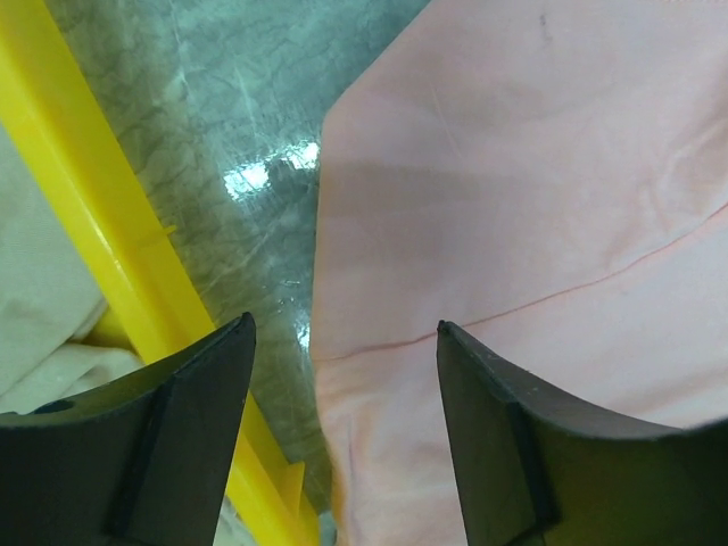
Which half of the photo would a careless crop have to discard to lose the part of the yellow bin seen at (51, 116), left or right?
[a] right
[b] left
b
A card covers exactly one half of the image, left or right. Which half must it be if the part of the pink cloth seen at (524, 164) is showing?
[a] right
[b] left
b
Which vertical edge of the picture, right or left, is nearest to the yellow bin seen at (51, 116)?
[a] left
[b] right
a
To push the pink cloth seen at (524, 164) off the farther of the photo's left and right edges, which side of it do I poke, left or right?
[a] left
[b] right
b
